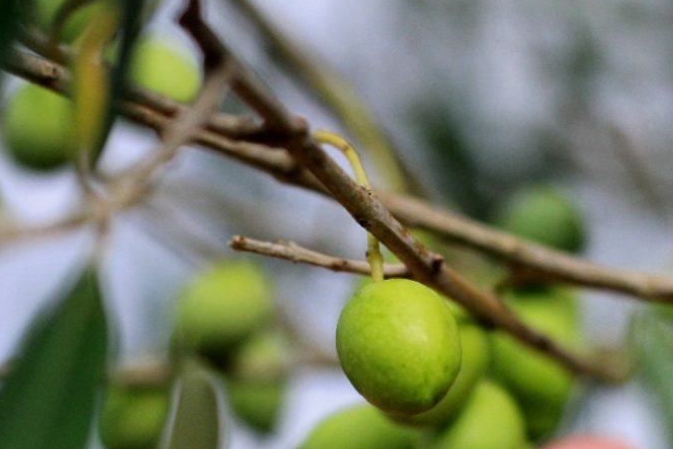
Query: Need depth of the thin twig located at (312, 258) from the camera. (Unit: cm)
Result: Depth: 20.6 cm.
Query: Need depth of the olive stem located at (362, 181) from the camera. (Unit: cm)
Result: Depth: 21.6 cm.
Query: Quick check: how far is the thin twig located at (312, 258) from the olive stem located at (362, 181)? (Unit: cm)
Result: About 1.5 cm, straight-line.
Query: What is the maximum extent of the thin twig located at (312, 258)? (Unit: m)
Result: around 0.022 m
